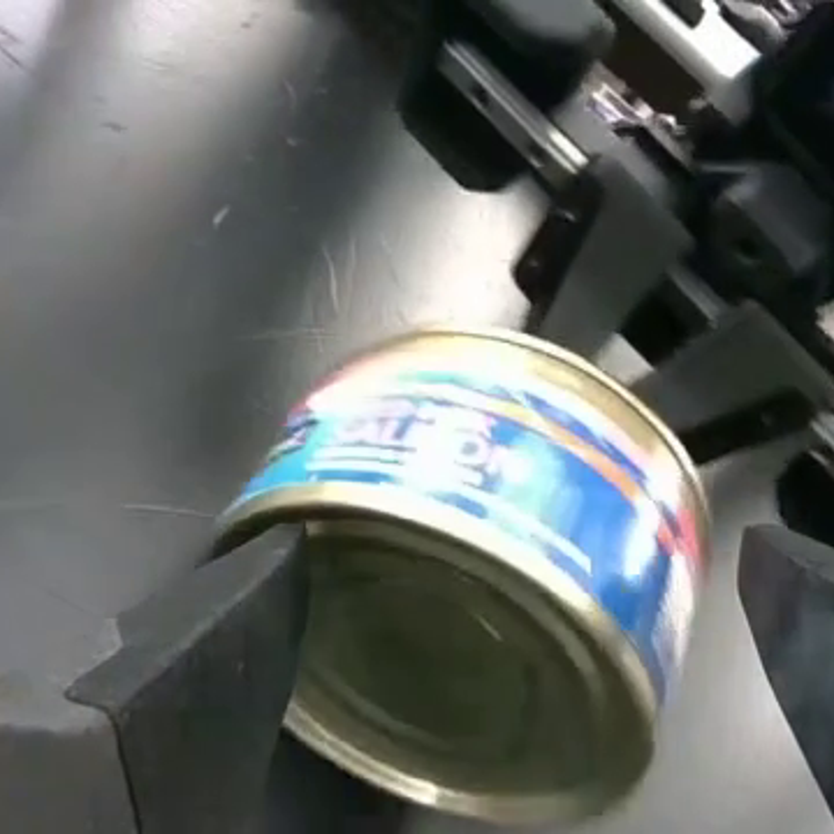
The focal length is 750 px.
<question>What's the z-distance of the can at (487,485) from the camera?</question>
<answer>Roughly 10.3cm.</answer>
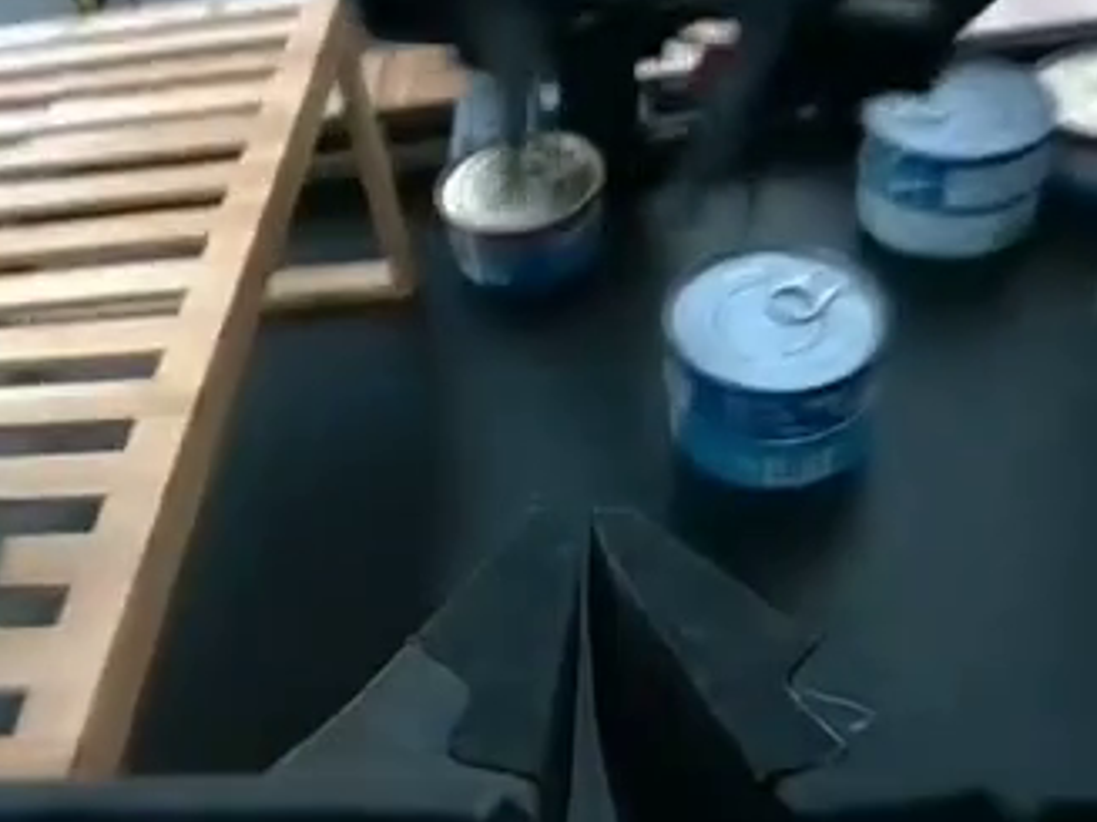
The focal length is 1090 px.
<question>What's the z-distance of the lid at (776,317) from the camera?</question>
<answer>Roughly 43.6cm.</answer>
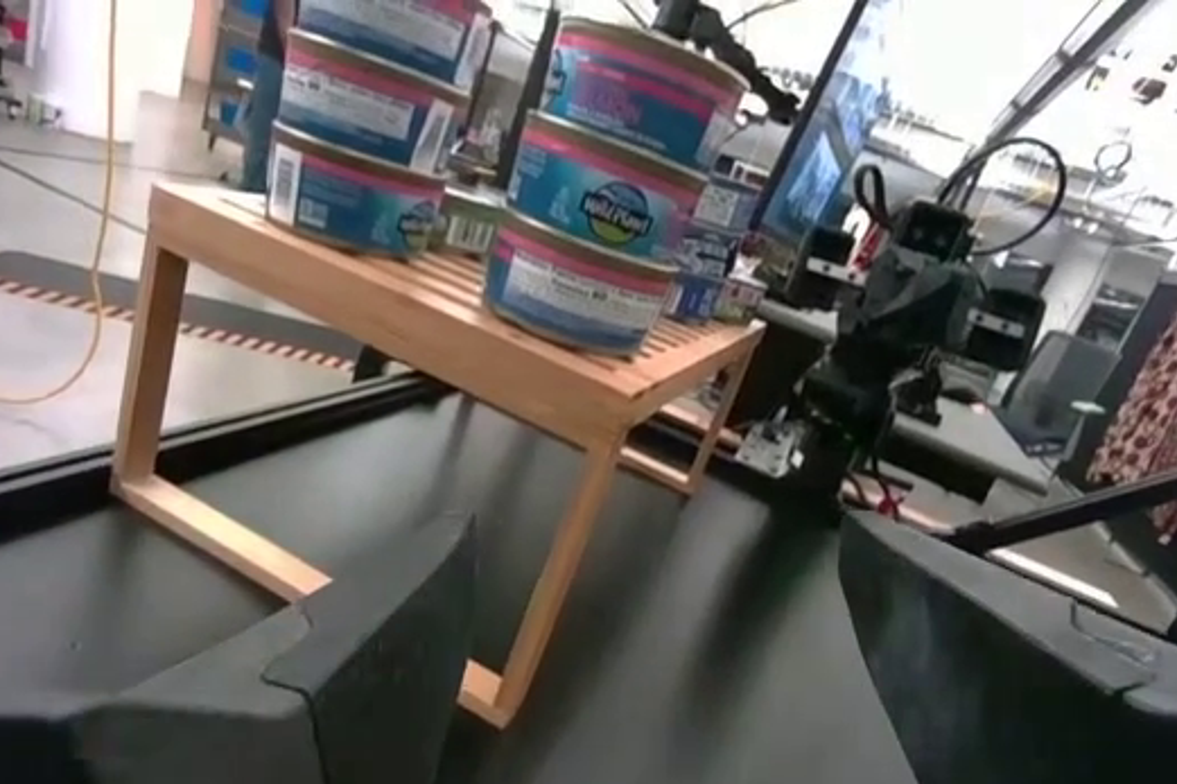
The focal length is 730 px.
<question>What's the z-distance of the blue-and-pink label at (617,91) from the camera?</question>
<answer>Roughly 27.8cm.</answer>
